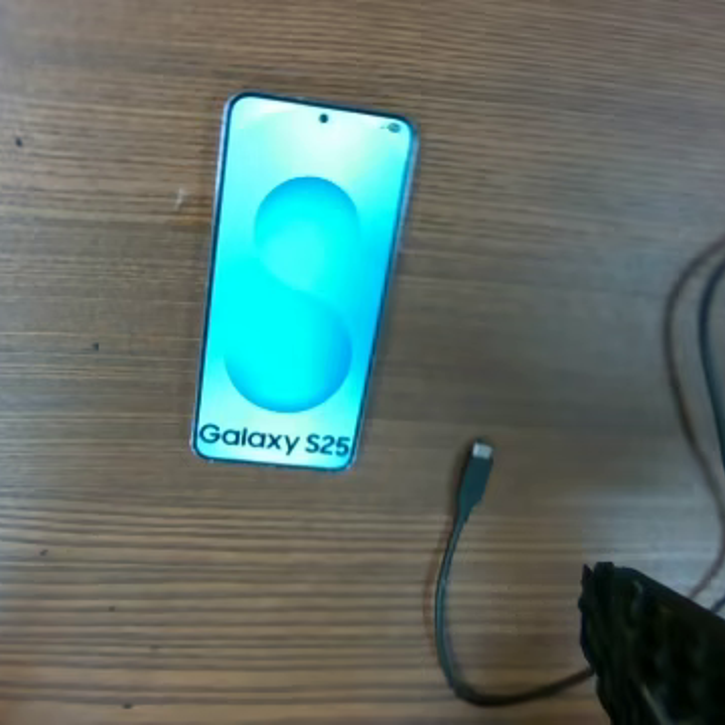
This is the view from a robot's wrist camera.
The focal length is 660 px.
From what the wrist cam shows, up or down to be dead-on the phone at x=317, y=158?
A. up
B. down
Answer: A
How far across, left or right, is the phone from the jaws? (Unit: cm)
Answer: Right 0.9 centimeters
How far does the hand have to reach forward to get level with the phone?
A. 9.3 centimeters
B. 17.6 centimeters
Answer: B
